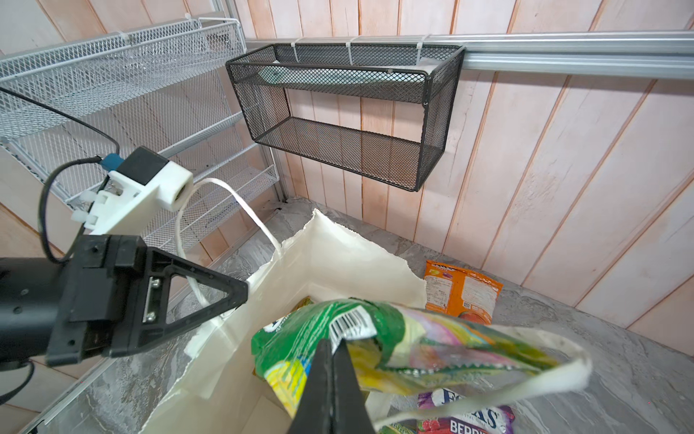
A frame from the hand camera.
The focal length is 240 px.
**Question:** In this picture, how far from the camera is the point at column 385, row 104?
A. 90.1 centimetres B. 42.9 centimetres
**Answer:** B

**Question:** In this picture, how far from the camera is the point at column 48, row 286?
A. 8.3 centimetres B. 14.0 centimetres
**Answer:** B

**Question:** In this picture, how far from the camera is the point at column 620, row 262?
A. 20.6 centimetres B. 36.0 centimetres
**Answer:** B

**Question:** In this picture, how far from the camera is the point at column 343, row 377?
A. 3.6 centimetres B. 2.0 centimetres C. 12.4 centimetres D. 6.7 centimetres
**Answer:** D

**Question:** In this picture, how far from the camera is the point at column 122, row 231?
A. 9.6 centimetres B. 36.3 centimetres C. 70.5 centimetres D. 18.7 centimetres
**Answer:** D

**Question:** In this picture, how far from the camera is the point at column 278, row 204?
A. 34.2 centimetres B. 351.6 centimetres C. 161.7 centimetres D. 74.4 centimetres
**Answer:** D

